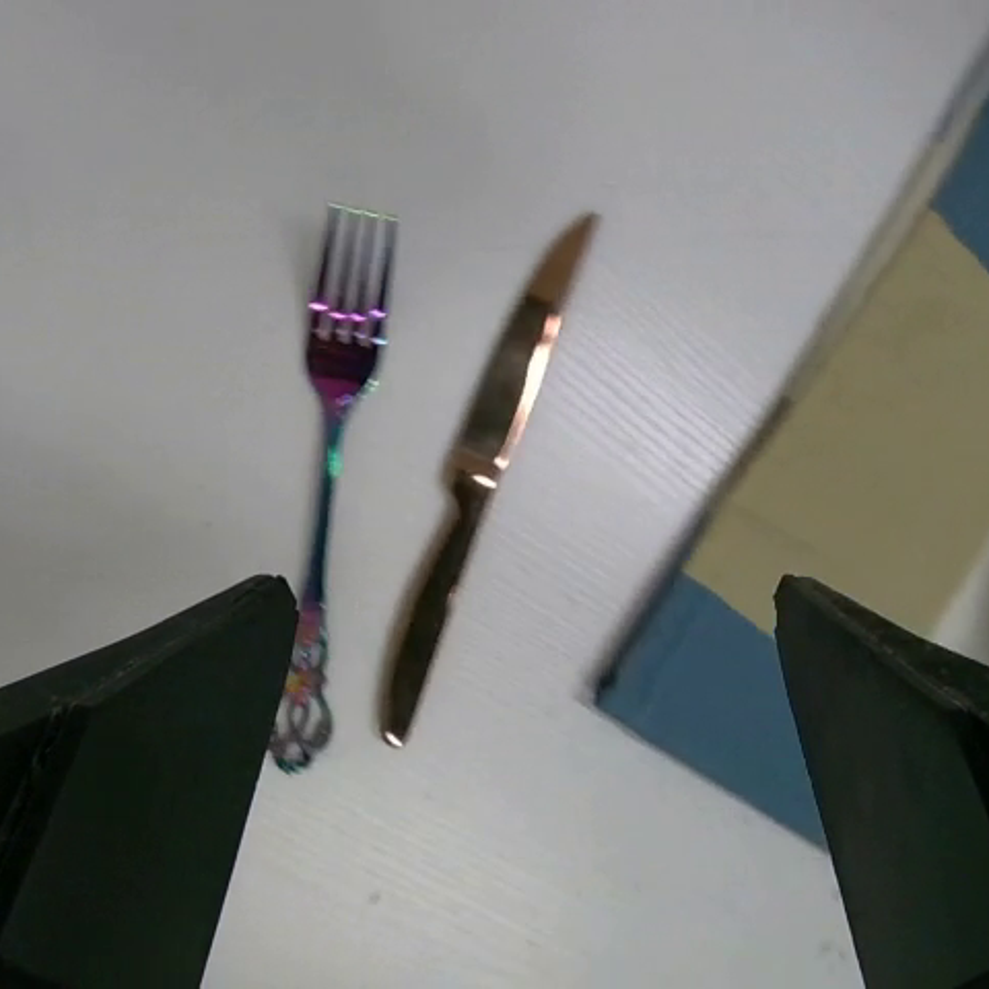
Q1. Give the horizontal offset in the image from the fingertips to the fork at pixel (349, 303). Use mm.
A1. left by 69 millimetres

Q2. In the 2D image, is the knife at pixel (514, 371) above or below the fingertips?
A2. above

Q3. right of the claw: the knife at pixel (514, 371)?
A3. nope

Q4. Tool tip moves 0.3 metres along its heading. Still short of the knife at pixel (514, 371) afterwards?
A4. nope

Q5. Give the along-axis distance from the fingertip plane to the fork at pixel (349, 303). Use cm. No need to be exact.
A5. 15 centimetres

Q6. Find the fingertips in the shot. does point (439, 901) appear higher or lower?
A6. lower

